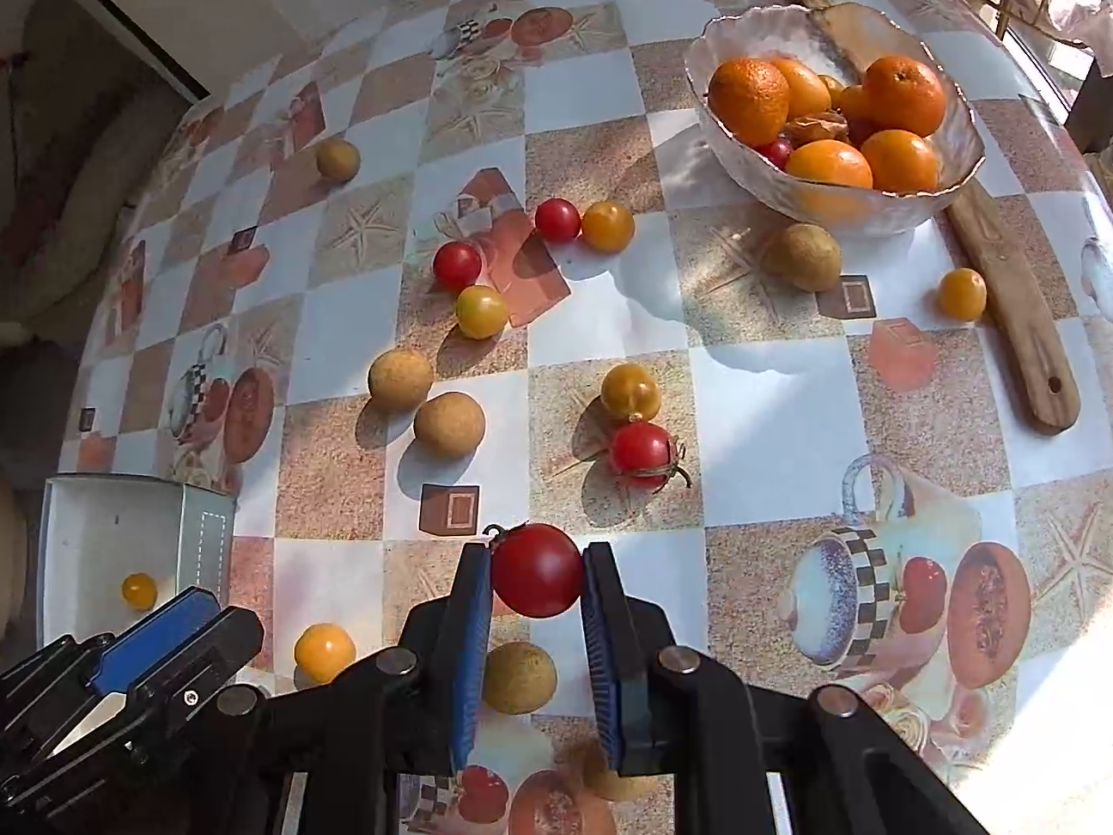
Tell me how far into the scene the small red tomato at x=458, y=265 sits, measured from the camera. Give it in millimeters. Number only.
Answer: 213
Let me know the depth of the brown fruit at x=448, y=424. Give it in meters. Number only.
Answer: 0.187
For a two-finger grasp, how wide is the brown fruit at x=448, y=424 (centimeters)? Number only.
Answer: 2.5
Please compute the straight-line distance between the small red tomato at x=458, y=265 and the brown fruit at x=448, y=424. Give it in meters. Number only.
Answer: 0.072
